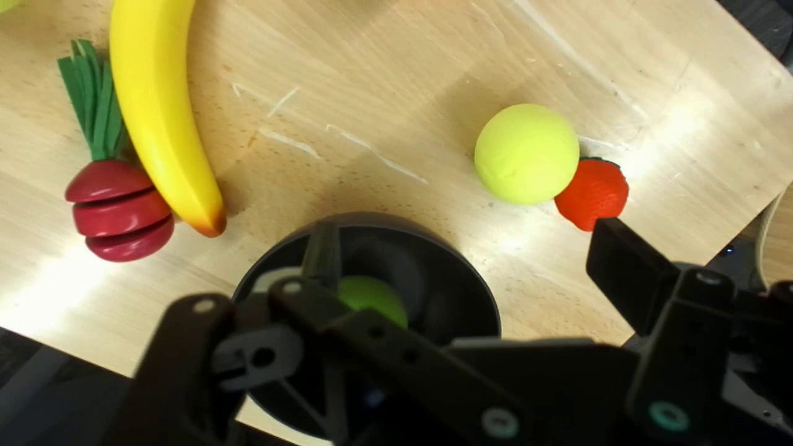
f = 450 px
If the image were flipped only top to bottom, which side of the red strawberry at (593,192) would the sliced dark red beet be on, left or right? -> left
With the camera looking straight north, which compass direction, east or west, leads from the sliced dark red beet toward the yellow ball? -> east
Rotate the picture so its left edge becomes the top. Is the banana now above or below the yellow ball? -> above
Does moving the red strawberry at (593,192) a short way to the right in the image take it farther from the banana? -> yes
